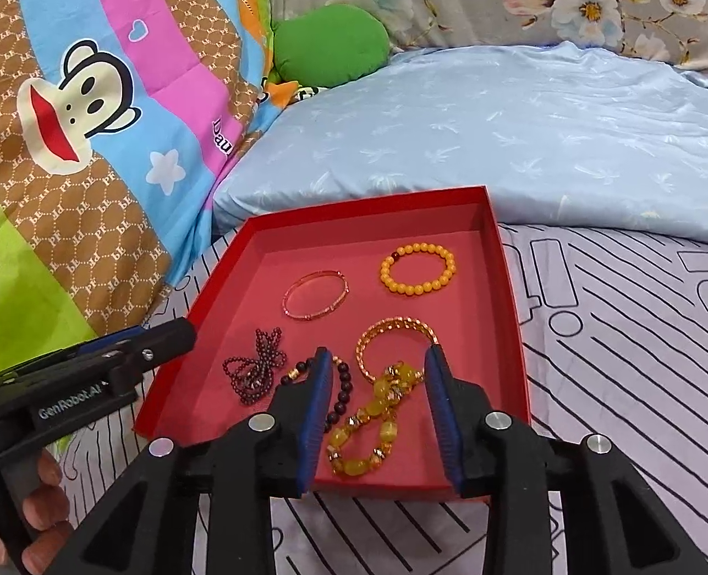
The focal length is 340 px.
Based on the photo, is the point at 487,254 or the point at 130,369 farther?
the point at 487,254

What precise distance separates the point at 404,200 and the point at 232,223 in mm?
268

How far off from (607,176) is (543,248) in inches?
4.75

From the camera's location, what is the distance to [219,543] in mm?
44

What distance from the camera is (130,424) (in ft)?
0.81

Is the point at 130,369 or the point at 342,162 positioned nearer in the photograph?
the point at 130,369

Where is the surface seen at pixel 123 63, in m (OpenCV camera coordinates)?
(-0.352, -0.324, 0.335)

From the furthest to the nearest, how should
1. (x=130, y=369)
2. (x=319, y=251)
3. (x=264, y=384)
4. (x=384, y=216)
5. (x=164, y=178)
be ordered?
(x=164, y=178)
(x=319, y=251)
(x=384, y=216)
(x=264, y=384)
(x=130, y=369)

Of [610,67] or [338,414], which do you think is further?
[610,67]

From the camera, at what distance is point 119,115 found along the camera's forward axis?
34.6cm

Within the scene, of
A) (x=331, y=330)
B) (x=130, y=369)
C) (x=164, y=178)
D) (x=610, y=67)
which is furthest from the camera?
(x=610, y=67)

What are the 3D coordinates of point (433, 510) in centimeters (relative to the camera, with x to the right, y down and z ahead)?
(4.1, 12.2, 15.4)

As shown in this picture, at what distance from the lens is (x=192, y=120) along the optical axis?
42.4 centimetres

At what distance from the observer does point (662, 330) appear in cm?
17.1

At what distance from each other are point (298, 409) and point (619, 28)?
45.11 inches

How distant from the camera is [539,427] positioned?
0.17 m

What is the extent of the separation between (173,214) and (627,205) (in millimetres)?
522

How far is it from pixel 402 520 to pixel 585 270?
0.753 ft

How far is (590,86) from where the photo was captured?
0.47 m

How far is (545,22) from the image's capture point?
0.62m

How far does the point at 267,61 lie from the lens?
2.252 ft

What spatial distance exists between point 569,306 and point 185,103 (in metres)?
0.55

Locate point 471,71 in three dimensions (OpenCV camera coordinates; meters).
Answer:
(0.263, -0.496, 0.634)
